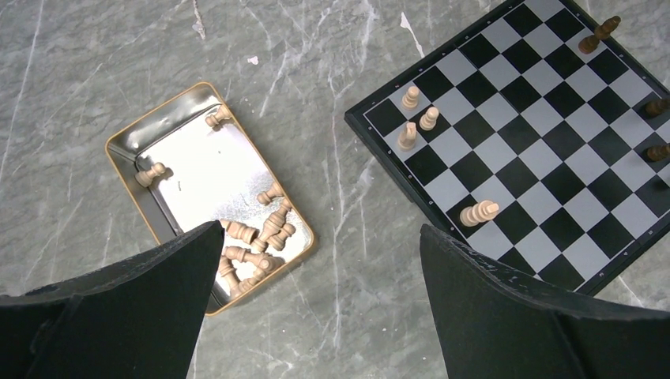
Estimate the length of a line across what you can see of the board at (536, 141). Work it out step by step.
Physical size ≈ 27.8 cm
Edge pixels: (450, 41), (635, 257)
Size in pixels = sqrt((635 - 450)^2 + (257 - 41)^2) = 284 px
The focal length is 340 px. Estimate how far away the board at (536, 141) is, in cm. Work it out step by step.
Depth = focal length * physical size / size in pixels = 340 * 27.8 / 284 = 33.3 cm
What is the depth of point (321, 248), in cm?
33.8
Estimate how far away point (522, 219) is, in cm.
32.3
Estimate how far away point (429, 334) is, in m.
0.320
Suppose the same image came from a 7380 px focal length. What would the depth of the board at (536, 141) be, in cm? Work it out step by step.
Depth = focal length * physical size / size in pixels = 7380 * 27.8 / 284 = 722.4 cm
